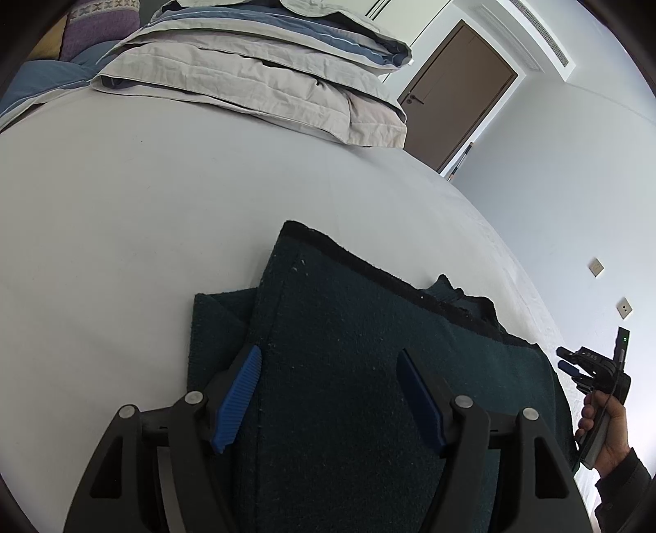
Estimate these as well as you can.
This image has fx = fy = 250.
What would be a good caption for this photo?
A gripper reaches toward a folded dark green cloth item on a white bed.
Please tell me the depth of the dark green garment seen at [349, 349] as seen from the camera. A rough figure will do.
15cm
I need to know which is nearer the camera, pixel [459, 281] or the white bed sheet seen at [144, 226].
the white bed sheet seen at [144, 226]
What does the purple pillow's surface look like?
It has a pale patterned band running across the purple fabric.
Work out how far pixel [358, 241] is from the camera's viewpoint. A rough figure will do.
25cm
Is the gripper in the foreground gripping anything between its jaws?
No, its jaws are wide open over the dark cloth.
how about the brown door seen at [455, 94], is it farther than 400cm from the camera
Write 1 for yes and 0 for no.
0
